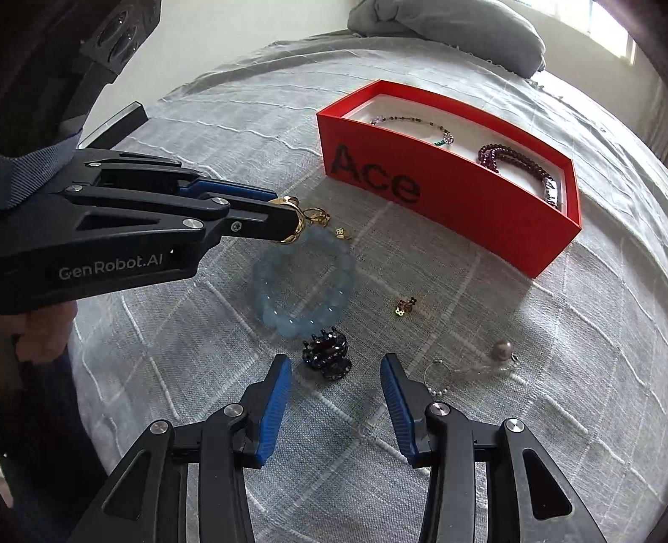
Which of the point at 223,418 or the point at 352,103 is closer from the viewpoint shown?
the point at 223,418

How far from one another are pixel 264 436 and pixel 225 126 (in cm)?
35.2

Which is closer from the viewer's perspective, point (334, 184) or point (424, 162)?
point (424, 162)

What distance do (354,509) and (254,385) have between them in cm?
8.3

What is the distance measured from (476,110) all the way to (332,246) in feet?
0.532

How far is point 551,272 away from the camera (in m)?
0.140

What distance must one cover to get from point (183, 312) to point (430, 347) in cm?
15.5

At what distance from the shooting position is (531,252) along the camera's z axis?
127 mm

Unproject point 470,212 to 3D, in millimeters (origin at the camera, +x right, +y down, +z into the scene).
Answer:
(83, -37, 142)

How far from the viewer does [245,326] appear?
144 mm

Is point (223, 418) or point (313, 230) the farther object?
point (313, 230)

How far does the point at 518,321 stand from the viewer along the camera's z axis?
125mm

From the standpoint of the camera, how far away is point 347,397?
4.72 inches

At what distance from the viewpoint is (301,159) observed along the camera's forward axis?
217 mm

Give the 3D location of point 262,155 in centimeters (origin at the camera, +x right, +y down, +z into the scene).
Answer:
(-6.9, -11.4, 23.0)

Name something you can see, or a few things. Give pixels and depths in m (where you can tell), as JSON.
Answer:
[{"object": "pale blue bead bracelet", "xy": [302, 285]}, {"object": "dark jewelled ring", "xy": [326, 358]}, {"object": "pearl-ended chain", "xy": [503, 350]}, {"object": "small gold earring", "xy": [405, 306], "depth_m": 0.138}]

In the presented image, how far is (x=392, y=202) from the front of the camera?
0.179 metres

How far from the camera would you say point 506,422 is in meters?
0.061
